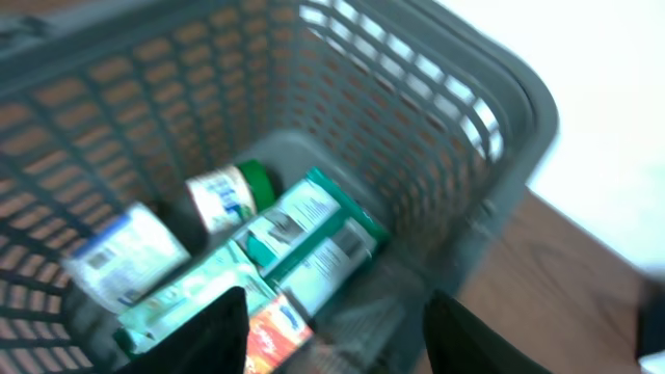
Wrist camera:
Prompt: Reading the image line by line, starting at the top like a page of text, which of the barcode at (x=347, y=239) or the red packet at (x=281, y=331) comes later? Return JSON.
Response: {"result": "the red packet"}

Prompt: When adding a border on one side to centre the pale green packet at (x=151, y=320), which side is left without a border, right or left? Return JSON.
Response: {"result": "right"}

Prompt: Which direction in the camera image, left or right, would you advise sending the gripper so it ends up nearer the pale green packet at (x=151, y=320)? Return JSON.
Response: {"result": "left"}

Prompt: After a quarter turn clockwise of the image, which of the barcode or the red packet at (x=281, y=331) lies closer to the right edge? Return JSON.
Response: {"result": "the barcode"}

